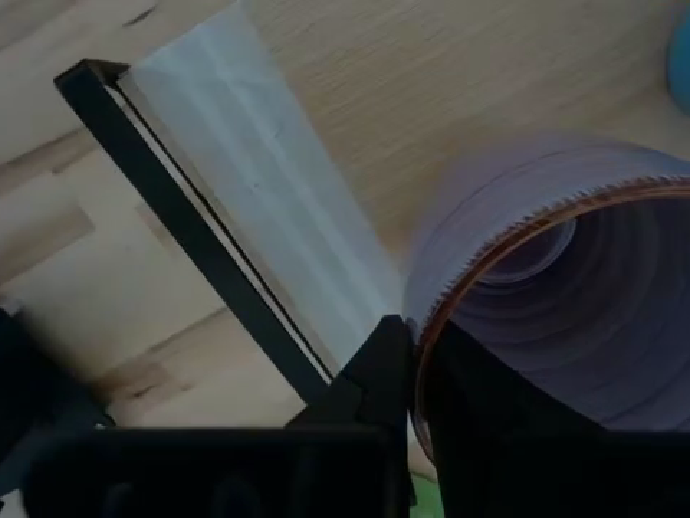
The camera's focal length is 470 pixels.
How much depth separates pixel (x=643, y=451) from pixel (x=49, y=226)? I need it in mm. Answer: 288
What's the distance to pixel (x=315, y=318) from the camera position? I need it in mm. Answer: 192
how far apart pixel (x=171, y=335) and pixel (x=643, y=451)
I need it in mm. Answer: 359
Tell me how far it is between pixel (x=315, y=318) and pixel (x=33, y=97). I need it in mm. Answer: 237
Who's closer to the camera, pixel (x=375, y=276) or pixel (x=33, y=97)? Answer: pixel (x=375, y=276)
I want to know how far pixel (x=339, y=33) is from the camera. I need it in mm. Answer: 157
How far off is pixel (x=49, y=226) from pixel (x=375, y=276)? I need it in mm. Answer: 249
